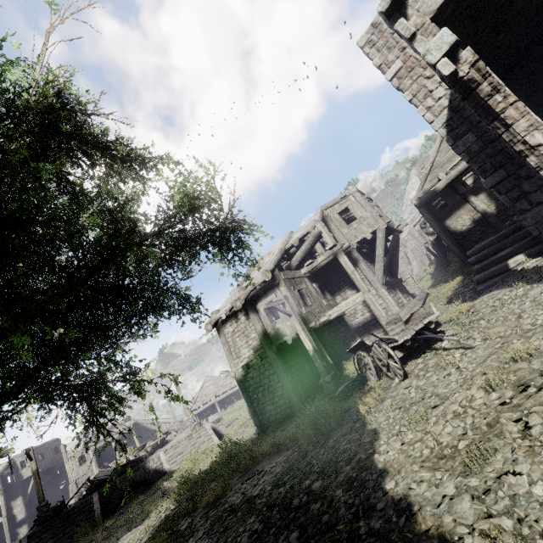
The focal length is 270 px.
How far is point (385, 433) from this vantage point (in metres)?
5.26

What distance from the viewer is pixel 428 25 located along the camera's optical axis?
5180 mm

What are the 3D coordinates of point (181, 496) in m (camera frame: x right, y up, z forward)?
(-3.59, -9.04, 10.90)

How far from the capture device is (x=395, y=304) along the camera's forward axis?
14609 mm

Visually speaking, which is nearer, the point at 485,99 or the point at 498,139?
the point at 485,99

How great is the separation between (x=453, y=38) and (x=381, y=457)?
740 cm

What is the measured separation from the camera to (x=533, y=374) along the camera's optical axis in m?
4.03

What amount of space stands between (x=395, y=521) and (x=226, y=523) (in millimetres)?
4764

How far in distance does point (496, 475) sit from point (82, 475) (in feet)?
141

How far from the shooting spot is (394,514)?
3348 millimetres

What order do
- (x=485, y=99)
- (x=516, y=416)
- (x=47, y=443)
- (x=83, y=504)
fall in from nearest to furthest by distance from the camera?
(x=516, y=416), (x=485, y=99), (x=83, y=504), (x=47, y=443)

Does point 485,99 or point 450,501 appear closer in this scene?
point 450,501

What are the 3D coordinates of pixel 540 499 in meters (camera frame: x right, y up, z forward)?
(2.43, -2.06, 2.45)

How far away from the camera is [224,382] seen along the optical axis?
45281 mm

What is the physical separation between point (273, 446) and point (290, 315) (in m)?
4.64

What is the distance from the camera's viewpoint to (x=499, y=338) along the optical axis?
5.78m

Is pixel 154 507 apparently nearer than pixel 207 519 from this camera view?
No

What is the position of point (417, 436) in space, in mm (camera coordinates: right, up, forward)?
(2424, -2733, 4496)

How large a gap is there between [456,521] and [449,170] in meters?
20.2

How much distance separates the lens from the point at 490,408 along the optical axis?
396 centimetres

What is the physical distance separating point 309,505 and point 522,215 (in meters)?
10.6

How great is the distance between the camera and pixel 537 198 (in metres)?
8.66

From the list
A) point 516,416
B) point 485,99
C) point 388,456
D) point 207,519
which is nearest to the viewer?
point 516,416
